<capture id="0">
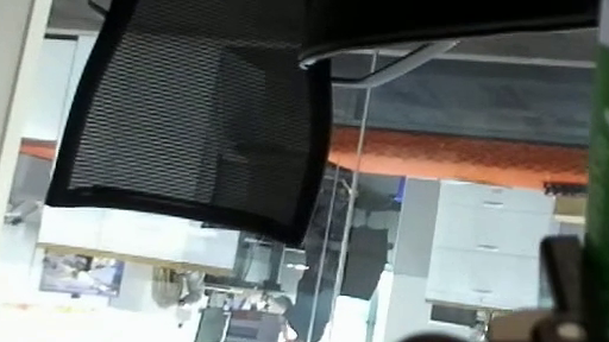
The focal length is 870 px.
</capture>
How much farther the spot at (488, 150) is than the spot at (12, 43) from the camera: 218 cm.
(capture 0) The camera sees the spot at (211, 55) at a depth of 158 cm.
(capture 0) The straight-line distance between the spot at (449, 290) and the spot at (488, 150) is 100 cm.
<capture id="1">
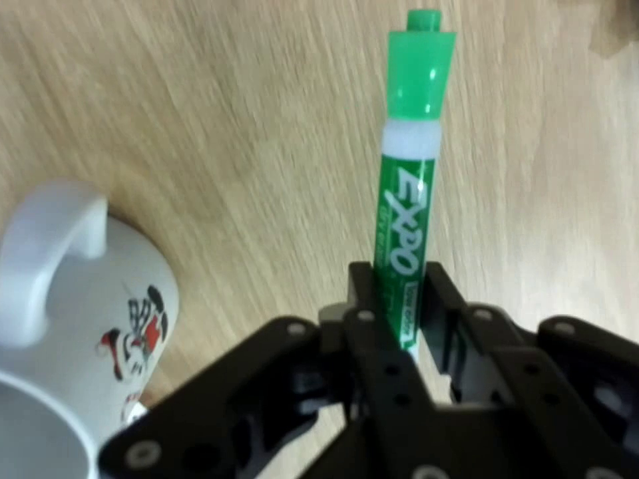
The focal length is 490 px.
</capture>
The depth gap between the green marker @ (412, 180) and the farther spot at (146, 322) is 6 cm.
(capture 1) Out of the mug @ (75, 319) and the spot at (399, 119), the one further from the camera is the mug @ (75, 319).
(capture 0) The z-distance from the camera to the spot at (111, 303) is 503 cm.
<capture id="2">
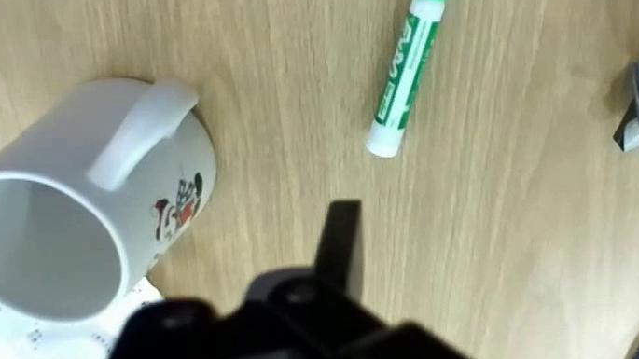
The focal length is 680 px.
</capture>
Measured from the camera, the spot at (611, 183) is 37 cm away.
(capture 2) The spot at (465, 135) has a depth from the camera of 38 cm.
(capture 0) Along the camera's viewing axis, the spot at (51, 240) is 500 cm out.
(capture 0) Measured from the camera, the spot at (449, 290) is 486 cm away.
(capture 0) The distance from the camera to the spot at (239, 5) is 158 cm.
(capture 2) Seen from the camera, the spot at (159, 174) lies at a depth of 35 cm.
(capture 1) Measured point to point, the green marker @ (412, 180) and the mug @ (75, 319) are 12 cm apart.
